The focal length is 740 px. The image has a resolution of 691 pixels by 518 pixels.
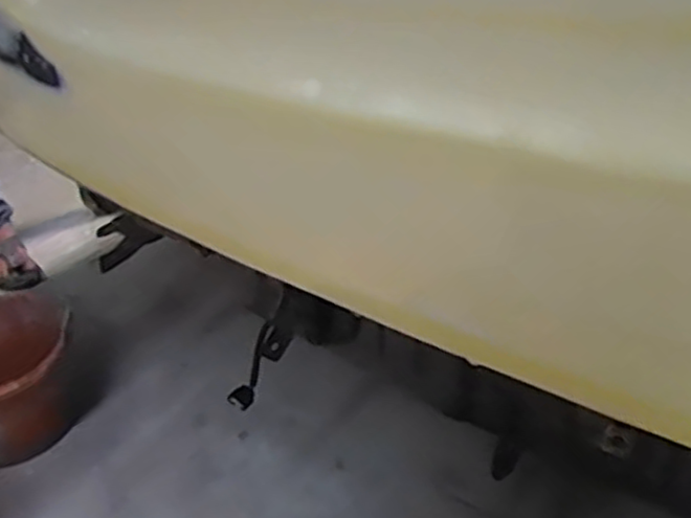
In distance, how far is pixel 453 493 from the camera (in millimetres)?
1118

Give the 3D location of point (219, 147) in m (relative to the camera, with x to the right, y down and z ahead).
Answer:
(-0.086, -0.076, 0.502)

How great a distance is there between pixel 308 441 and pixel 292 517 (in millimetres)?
157

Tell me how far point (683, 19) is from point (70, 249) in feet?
6.282

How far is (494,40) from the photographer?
0.323 m

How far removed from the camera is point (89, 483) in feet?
4.038

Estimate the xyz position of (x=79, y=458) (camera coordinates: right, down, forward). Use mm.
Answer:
(-463, 348, 1284)

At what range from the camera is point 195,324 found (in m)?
1.583

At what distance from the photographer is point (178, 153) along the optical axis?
1.830 feet

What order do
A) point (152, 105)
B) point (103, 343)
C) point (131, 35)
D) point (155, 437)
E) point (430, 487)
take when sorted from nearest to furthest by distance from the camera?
point (131, 35)
point (152, 105)
point (430, 487)
point (155, 437)
point (103, 343)

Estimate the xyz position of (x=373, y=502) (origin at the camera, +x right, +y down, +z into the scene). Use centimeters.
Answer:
(4.3, 37.9, 114.9)

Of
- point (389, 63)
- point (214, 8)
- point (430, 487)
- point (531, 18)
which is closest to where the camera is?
point (531, 18)

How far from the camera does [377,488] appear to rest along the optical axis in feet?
3.851

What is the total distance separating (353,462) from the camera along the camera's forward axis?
122.3cm

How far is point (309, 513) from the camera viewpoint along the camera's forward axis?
1147mm

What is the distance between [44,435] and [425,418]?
67.0cm

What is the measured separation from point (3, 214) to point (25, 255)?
0.136 metres

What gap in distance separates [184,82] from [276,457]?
90.3 cm

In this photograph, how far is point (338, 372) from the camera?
4.565ft

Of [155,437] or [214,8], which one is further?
[155,437]

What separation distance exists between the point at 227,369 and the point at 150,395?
15.3 cm

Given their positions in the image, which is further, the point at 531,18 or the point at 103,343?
the point at 103,343
